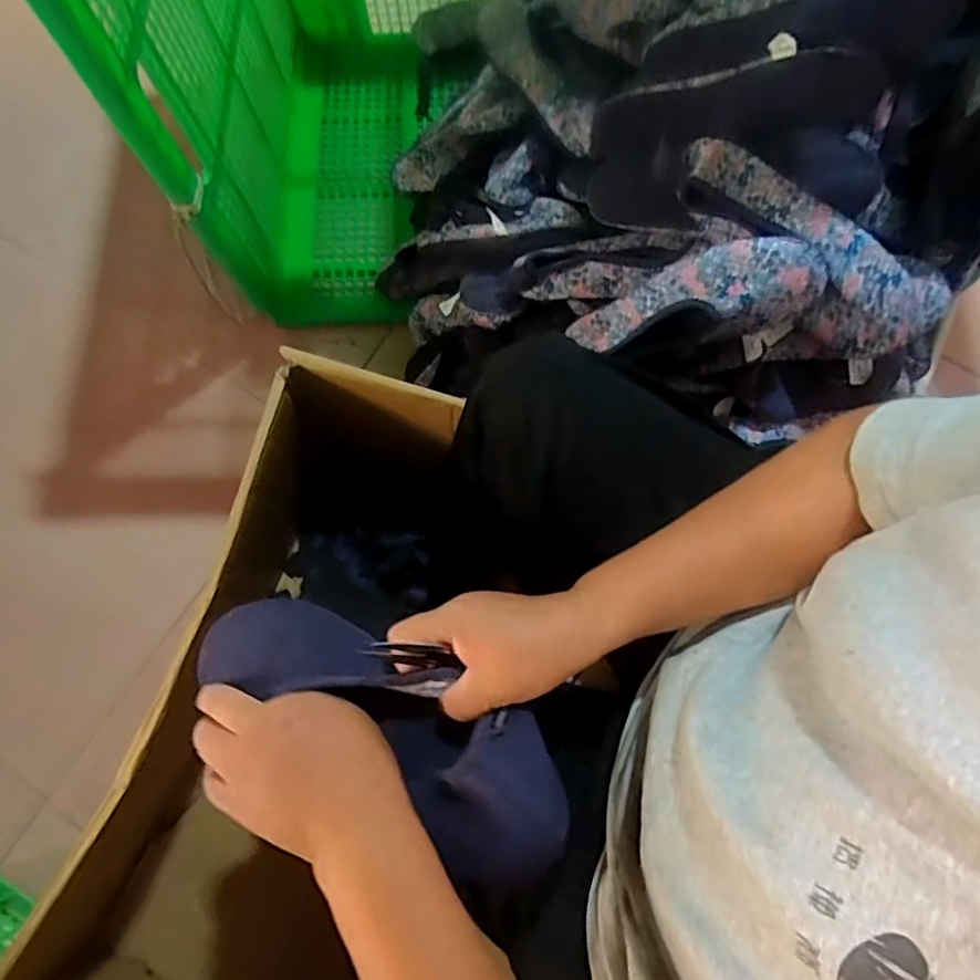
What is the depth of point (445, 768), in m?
0.37
